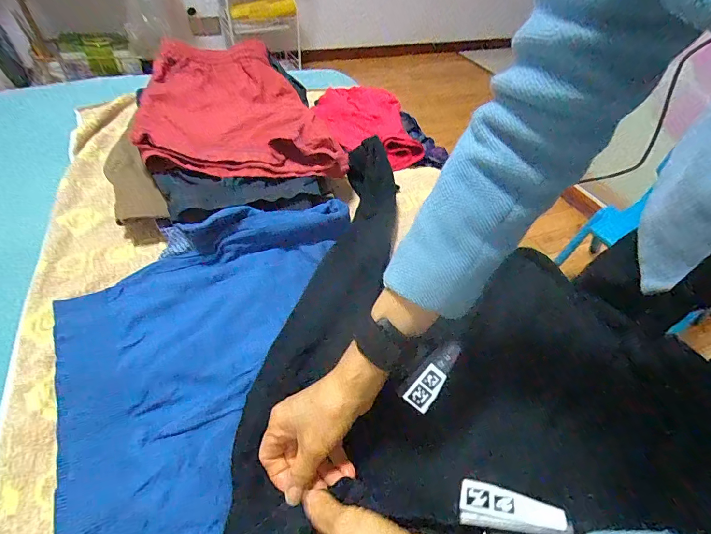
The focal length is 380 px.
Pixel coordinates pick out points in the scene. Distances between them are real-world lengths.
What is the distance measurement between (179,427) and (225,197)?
0.30 metres

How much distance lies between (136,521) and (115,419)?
9.5cm

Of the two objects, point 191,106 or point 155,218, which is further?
point 191,106

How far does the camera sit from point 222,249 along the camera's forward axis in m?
0.49

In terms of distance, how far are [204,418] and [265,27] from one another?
82.51 inches

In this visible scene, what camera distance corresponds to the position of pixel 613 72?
20.9 centimetres

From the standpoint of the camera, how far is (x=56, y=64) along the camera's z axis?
5.698 feet

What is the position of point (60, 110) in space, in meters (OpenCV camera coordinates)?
(-0.701, -0.372, 0.898)

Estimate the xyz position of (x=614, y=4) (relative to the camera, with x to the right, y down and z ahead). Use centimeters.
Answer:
(12.9, -13.1, 18.9)

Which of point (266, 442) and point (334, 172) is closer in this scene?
point (266, 442)

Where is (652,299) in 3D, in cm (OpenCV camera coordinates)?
(39.6, 4.3, 50.3)

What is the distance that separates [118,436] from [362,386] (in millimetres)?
231

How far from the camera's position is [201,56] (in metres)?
0.72

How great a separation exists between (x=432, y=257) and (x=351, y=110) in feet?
2.00

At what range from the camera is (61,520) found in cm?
30.1

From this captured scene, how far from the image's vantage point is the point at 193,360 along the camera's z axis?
1.297 feet

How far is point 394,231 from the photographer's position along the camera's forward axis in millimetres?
600

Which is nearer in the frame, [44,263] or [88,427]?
[88,427]

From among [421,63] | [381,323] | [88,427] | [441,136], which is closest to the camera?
[381,323]

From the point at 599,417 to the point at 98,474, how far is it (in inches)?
20.65

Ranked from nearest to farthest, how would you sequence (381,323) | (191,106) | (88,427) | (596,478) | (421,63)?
(381,323)
(88,427)
(596,478)
(191,106)
(421,63)

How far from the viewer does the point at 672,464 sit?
15.28 inches

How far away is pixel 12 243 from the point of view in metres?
0.94
